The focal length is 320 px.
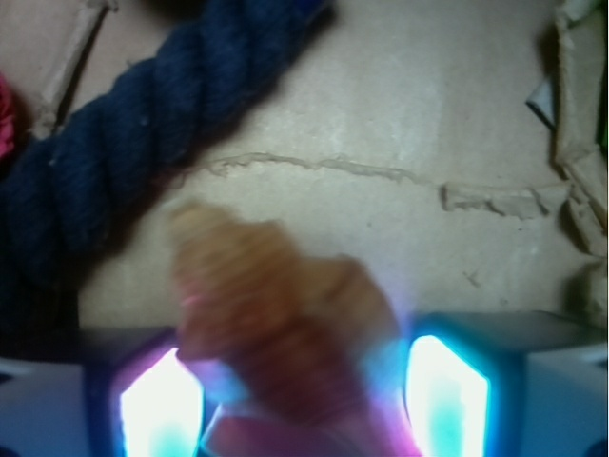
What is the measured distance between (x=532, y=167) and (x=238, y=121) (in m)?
0.061

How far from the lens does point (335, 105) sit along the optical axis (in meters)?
0.062

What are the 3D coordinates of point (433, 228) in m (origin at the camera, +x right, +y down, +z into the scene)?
(0.029, -0.001, 0.063)

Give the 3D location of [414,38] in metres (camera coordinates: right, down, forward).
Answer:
(0.025, -0.040, 0.061)

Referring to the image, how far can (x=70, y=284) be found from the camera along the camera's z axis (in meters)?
0.065

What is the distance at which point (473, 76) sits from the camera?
62mm

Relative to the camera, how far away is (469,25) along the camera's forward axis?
61 mm

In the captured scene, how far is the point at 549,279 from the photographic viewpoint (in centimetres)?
6.2

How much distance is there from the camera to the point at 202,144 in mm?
63

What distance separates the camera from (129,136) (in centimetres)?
5.3

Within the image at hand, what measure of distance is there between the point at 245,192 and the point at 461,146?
4.4cm

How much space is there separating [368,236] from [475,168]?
0.026 metres

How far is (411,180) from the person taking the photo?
0.204ft

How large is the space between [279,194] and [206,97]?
2.2cm
